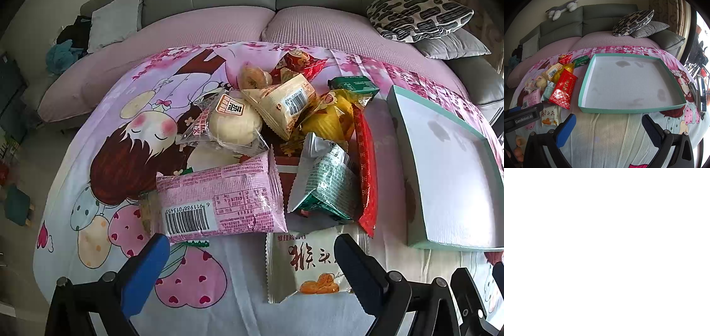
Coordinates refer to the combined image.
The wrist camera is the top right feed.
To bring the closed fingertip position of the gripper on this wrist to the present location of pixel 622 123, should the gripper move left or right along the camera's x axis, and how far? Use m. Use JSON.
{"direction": "right", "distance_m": 0.028}

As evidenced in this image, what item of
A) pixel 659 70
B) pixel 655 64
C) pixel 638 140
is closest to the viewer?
pixel 638 140

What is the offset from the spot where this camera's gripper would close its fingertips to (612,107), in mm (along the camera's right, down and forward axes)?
(8, 2, 51)

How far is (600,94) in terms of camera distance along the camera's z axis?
0.205 meters

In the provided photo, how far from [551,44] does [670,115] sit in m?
1.260

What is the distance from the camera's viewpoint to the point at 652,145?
120 mm

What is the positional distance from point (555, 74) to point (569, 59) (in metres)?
0.118

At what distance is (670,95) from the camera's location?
18.9cm

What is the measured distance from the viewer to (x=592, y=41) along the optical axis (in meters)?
0.482

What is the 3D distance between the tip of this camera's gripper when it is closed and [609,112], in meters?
0.034

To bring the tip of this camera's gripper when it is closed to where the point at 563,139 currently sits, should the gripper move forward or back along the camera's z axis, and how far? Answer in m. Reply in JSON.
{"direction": "back", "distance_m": 0.065}

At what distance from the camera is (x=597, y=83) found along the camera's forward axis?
0.228 metres

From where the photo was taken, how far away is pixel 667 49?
434mm

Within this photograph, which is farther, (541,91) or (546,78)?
(546,78)

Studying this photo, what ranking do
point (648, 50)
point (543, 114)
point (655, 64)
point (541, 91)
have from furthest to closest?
1. point (648, 50)
2. point (655, 64)
3. point (541, 91)
4. point (543, 114)

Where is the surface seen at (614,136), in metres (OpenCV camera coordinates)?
(0.011, 0.091, 0.141)

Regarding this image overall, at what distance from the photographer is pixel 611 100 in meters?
0.193

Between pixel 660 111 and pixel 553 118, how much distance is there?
0.882 ft

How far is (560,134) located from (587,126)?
98 millimetres

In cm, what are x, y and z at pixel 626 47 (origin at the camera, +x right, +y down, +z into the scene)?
(10.4, -25.6, 40.3)

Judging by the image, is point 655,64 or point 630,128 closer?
point 630,128

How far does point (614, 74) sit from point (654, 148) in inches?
9.14

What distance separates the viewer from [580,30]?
0.754 meters

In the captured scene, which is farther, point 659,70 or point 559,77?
point 659,70

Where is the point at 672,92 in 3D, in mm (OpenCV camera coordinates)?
(208, 4, 196)

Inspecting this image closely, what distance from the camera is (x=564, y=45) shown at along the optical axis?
0.561 metres

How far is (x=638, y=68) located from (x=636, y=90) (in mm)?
108
